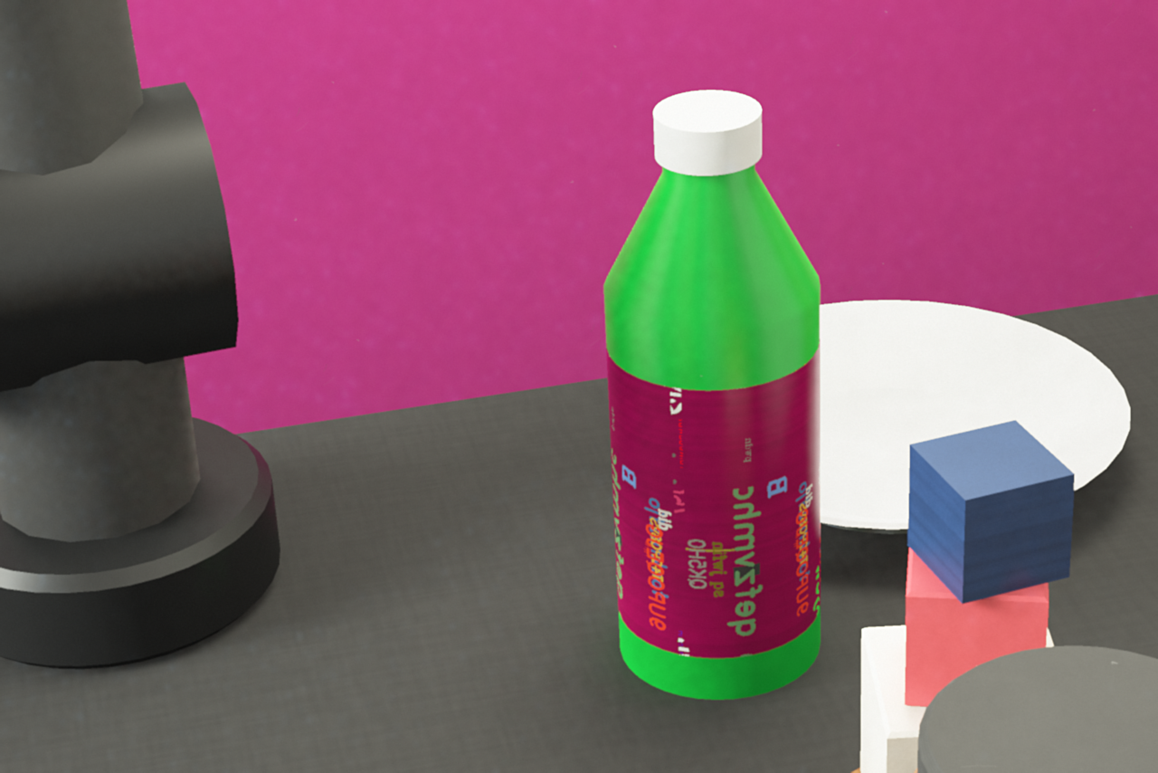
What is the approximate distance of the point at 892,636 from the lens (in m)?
0.638

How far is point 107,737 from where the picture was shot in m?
0.768

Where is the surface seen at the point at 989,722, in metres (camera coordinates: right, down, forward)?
(0.082, 0.067, 0.510)

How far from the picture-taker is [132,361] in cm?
78.0

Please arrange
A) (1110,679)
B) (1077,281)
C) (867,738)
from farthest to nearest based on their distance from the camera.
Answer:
(1077,281) > (867,738) > (1110,679)

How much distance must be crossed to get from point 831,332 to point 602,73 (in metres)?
0.235

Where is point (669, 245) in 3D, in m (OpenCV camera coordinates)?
(0.025, -0.039, 0.715)

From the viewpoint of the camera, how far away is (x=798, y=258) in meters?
0.727

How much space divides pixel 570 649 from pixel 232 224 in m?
0.386

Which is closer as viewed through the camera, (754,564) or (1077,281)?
(754,564)

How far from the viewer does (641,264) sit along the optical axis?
0.721 meters

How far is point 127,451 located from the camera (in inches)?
31.16

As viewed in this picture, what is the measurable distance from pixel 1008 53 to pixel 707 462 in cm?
49.7

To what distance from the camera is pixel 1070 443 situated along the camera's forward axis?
0.870 m

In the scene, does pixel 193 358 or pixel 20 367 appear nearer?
pixel 20 367

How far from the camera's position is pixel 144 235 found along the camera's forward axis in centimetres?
75.3

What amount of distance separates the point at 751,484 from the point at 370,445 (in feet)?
0.719
